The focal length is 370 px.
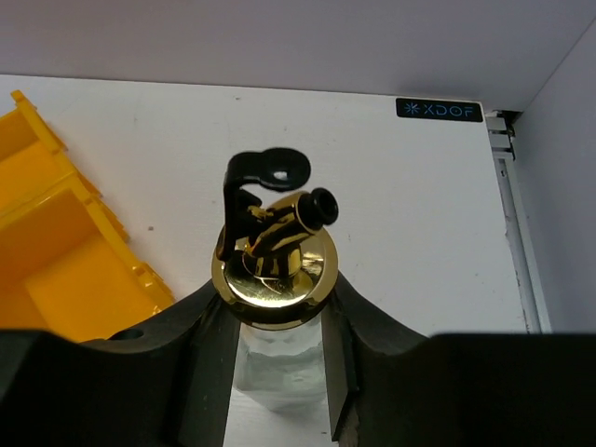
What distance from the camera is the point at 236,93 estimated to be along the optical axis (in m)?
0.481

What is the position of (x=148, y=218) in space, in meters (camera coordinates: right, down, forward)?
(-0.165, -0.012, 0.400)

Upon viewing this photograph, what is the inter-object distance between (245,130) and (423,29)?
0.762ft

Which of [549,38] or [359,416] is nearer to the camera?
[359,416]

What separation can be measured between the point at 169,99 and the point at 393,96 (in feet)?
0.964

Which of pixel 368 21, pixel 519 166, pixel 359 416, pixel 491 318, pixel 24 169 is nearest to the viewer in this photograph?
pixel 359 416

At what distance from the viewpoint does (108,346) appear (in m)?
0.062

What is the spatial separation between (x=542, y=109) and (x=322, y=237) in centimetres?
46.7

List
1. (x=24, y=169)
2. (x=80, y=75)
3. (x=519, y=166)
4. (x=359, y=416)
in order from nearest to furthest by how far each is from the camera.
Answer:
(x=359, y=416), (x=24, y=169), (x=519, y=166), (x=80, y=75)

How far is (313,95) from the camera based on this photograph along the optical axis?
479 mm

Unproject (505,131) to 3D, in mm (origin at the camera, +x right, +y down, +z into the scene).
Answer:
(276, -130, 482)

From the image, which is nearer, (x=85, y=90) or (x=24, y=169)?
(x=24, y=169)

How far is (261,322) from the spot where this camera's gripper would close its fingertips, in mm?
48

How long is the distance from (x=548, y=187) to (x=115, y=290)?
49.0cm

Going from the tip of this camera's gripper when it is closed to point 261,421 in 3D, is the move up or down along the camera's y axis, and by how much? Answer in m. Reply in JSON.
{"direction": "down", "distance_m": 0.150}

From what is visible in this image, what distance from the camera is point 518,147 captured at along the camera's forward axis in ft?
1.566

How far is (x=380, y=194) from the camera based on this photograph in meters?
0.413

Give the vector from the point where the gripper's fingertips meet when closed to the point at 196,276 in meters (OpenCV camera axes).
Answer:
(-0.097, 0.031, 0.222)

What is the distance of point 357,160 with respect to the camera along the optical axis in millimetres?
433

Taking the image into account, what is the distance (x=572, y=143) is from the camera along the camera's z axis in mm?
388

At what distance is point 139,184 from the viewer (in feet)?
1.376

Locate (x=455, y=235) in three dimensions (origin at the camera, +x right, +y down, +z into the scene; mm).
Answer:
(169, 6, 390)

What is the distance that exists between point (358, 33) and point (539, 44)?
0.201 metres

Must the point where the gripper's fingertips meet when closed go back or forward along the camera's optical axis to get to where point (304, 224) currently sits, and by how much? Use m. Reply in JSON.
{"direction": "back", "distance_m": 0.060}

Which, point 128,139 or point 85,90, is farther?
point 85,90

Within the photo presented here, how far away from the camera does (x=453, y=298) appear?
0.360 m

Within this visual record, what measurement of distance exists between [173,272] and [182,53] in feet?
0.895
